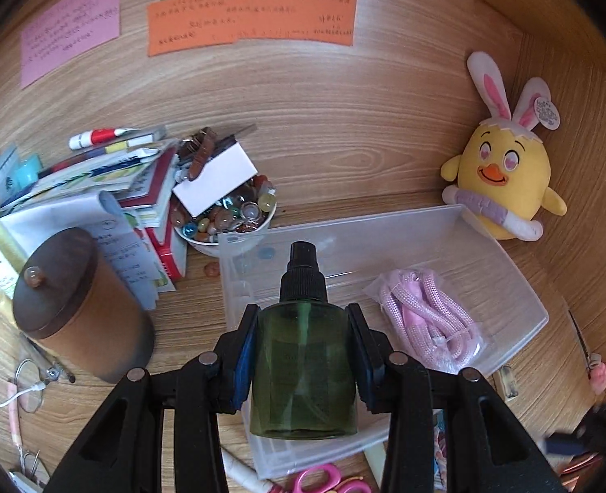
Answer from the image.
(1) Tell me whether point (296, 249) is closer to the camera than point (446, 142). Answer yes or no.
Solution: Yes
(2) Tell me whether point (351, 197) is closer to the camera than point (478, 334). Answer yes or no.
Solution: No
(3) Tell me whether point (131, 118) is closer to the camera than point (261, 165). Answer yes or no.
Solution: Yes
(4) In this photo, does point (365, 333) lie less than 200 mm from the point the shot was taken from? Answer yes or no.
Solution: Yes
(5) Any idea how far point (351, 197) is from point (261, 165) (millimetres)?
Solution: ~140 mm
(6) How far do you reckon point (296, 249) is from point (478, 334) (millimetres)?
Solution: ~189 mm
